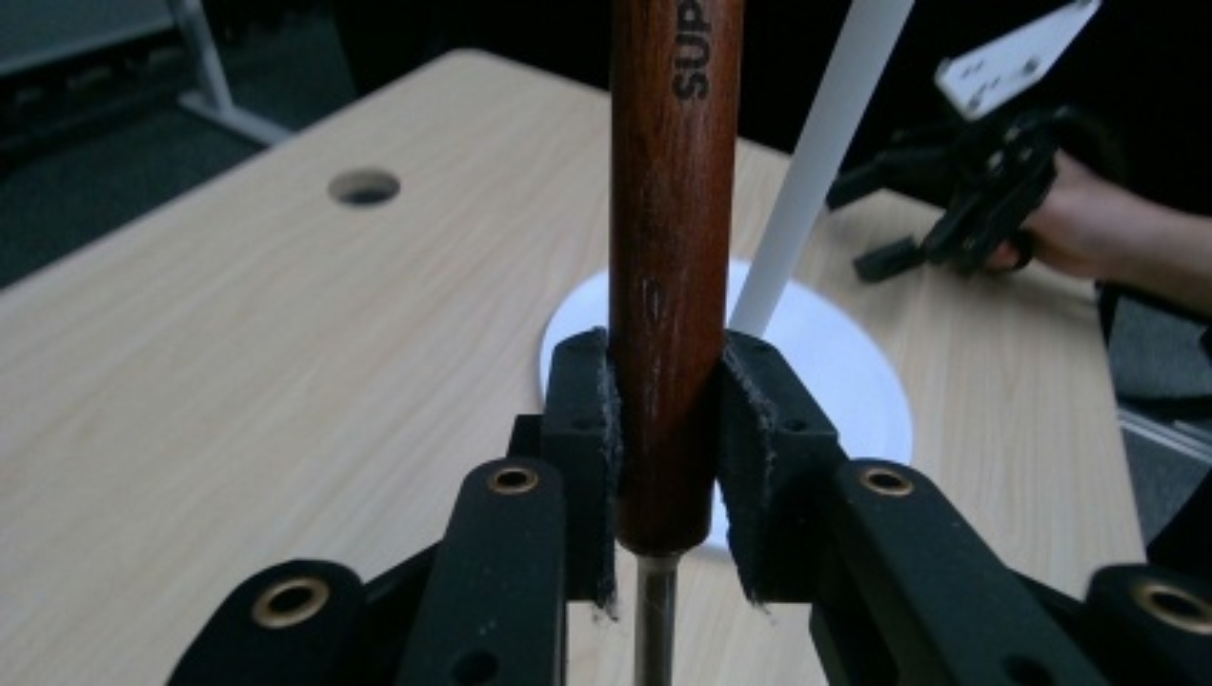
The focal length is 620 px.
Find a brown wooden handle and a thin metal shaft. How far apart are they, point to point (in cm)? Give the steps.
Brown wooden handle: pixel (676, 67), depth ~ 8.1 cm
Thin metal shaft: pixel (658, 564), depth ~ 9.9 cm
Offset in the image plane ~ 7.2 cm
Depth offset = 9.9 - 8.1 = 1.8 cm
Distance = sqrt(offset in the image plane**2 + depth offset**2) = sqrt(7.2**2 + 1.8**2) = 7.4 cm
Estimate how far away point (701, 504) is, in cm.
9.8
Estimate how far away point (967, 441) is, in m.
0.36
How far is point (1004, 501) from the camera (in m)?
0.33
